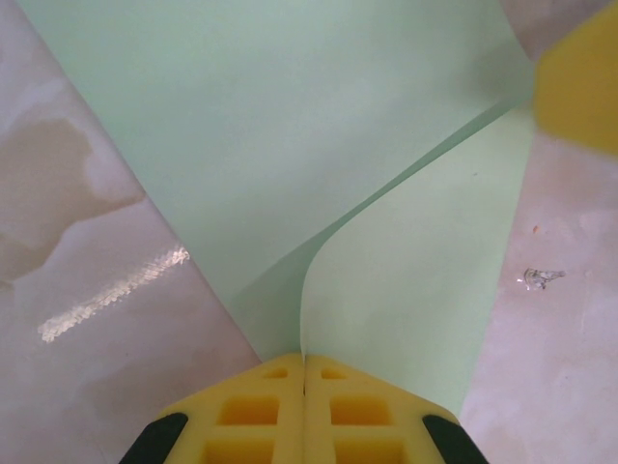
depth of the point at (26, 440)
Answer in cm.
8.7 centimeters
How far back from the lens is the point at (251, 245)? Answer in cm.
9.1 centimeters
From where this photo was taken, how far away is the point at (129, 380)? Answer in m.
0.089 meters
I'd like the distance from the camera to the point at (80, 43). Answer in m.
0.082 meters
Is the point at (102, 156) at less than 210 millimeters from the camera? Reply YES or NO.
YES
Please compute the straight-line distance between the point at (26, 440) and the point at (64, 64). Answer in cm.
8.6 centimeters
